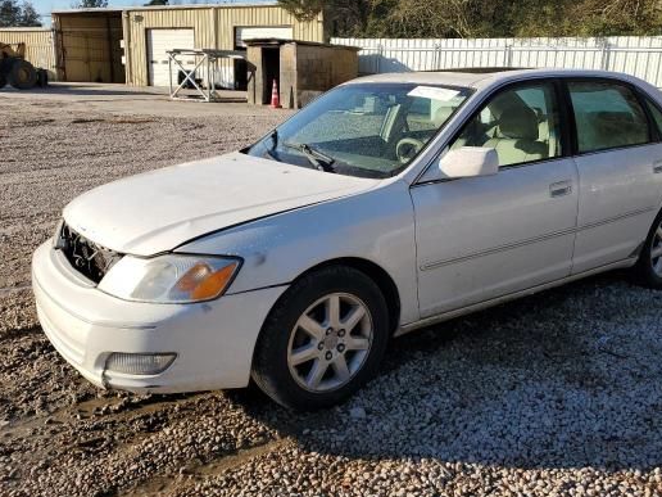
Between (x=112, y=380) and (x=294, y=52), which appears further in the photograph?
(x=294, y=52)

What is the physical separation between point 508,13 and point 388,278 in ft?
78.1

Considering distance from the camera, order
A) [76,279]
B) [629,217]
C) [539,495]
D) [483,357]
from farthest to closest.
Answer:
[629,217] → [483,357] → [76,279] → [539,495]

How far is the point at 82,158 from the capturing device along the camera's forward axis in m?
11.0

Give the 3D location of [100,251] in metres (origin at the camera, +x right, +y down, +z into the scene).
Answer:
(-1.05, 0.01, 3.13)

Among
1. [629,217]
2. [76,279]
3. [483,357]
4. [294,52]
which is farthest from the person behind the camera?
[294,52]

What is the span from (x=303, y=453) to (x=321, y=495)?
29 cm

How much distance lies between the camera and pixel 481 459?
2884 mm

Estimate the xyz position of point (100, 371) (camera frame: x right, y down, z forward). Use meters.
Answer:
(-0.97, 0.52, 2.89)

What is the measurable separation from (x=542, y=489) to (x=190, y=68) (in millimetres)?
34761

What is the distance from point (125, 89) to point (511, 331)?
32683 mm

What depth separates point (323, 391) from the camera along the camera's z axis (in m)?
3.22

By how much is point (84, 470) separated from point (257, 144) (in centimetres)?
232

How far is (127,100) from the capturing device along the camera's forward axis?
2458 centimetres

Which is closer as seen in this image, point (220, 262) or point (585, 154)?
point (220, 262)

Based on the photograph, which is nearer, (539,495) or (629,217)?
(539,495)

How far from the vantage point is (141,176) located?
398 centimetres

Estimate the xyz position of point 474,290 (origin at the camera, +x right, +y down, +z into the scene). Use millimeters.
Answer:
(796, 235, 3724)

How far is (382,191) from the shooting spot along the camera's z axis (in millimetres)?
3335

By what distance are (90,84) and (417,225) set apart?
40.2 m

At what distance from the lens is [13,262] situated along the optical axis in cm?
548

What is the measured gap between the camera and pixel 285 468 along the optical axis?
9.32ft

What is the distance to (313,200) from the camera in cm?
319
